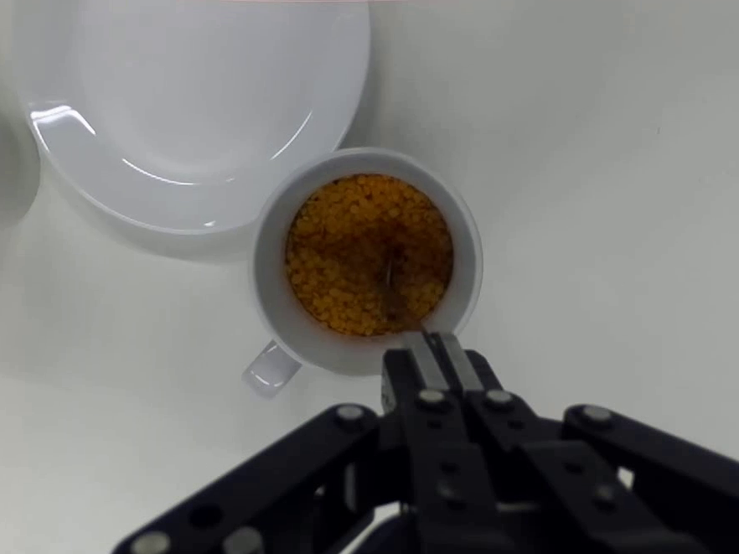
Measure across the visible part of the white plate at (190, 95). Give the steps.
Real span: about 18.0 cm
Opposite edges: (29, 117), (352, 117)
Span in the image = 352 - 29 = 323 px
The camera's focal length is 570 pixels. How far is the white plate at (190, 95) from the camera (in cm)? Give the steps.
Depth = focal length * real span / span in the image = 570 * 18.0 / 323 = 31.8 cm
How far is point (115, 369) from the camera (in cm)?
34.2
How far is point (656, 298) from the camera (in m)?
0.295
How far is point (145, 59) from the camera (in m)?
0.308
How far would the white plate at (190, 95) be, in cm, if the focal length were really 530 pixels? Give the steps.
Depth = focal length * real span / span in the image = 530 * 18.0 / 323 = 29.5 cm
